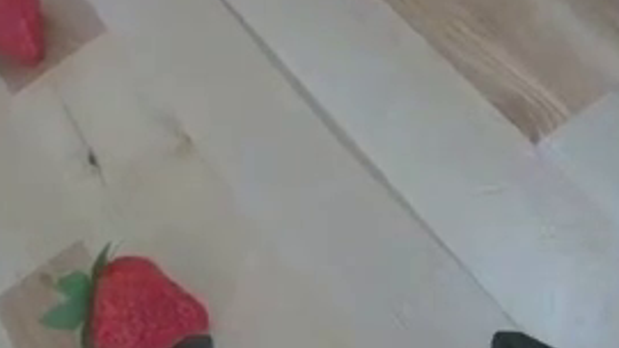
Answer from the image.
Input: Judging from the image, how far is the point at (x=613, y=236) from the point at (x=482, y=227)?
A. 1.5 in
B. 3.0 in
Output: A
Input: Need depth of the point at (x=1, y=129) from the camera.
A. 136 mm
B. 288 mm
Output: B
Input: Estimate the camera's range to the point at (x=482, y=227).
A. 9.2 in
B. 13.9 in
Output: A
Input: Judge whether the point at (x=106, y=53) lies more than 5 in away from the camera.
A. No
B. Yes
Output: B
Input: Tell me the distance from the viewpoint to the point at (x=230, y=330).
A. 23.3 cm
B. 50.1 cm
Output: A
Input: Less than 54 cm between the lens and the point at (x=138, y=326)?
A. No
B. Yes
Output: B
